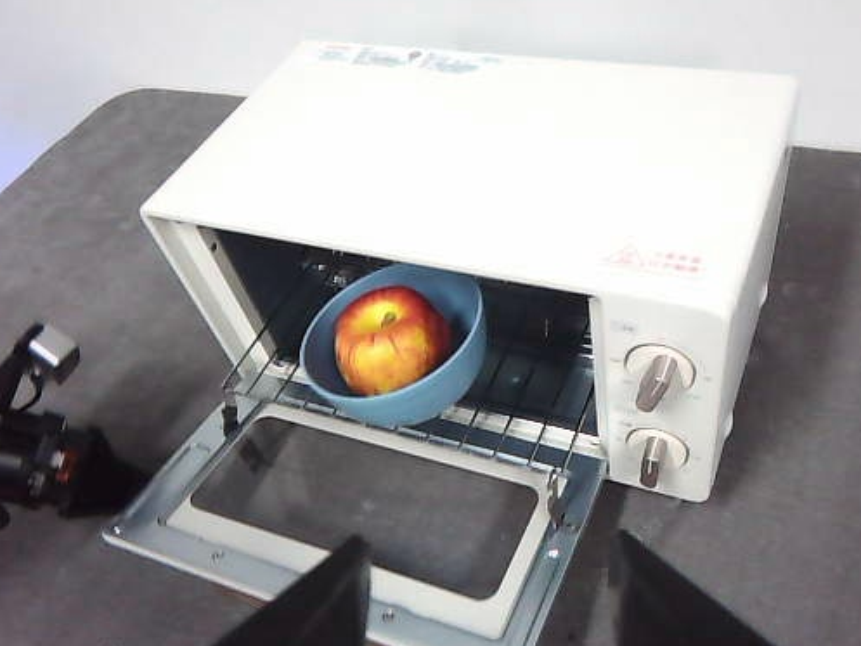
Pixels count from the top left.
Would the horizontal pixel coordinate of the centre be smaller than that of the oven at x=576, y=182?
yes

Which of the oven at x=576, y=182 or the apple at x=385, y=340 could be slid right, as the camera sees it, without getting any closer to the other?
the oven

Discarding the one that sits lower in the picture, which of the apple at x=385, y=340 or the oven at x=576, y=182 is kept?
the oven

